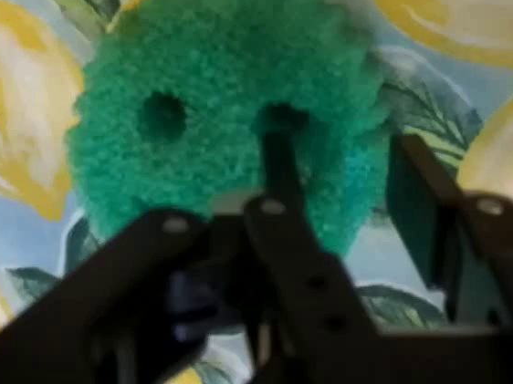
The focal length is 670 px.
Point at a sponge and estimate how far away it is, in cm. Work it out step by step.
Pixel: (203, 72)
Endpoints: (78, 98), (392, 117)
Span in pixels = √((392 − 78)² + (117 − 98)²) = 315 px
True span ≈ 9.2 cm
Depth = focal length × true span / span in pixels = 670 × 9.2 / 315 = 19.6 cm
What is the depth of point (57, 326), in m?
0.09
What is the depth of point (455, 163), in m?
0.21
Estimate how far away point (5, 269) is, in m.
0.28
